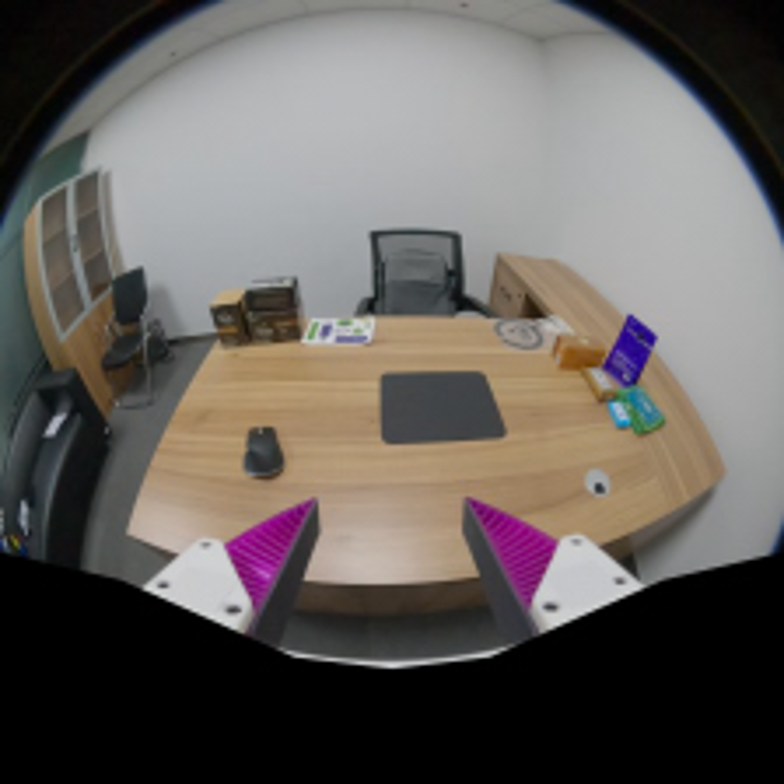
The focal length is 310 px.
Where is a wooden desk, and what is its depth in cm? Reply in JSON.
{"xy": [351, 474], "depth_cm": 53.1}
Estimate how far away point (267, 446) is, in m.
0.523
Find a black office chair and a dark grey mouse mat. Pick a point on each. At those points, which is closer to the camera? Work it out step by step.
Black office chair: at (418, 267), depth ≈ 121.3 cm
Dark grey mouse mat: at (439, 407), depth ≈ 64.9 cm
Compare the depths: 64.9 < 121.3
Closer: dark grey mouse mat
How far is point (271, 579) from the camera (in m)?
0.084
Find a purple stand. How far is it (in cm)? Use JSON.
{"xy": [631, 348], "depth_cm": 67.2}
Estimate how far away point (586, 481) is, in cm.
50.5
